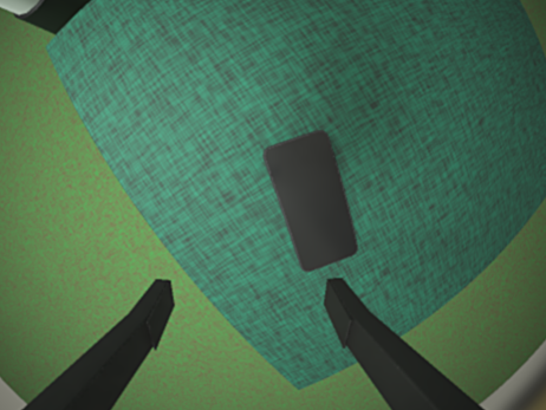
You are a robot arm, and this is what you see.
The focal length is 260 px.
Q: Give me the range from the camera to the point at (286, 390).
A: The depth is 57.9 in.
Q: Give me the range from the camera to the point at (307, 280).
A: The depth is 11.6 in.
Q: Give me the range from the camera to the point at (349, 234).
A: The depth is 10.9 in.
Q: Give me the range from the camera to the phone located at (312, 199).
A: The depth is 10.3 in.
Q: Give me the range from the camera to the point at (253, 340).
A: The depth is 12.3 in.
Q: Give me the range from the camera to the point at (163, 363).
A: The depth is 52.8 in.
